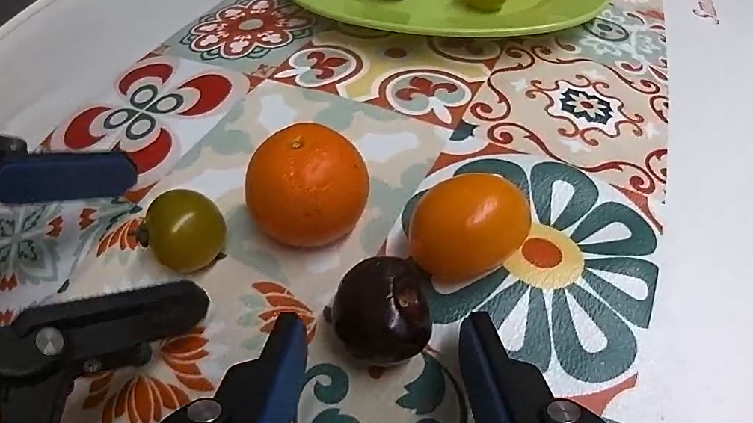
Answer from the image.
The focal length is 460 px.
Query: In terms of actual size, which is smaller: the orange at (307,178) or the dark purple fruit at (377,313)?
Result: dark purple fruit
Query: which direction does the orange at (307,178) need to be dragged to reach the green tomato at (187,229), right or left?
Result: left
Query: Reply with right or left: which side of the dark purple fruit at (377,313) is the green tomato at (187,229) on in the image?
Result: left
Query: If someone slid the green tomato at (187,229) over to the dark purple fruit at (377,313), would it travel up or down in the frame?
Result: down
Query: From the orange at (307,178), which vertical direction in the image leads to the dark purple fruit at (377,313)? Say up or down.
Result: down
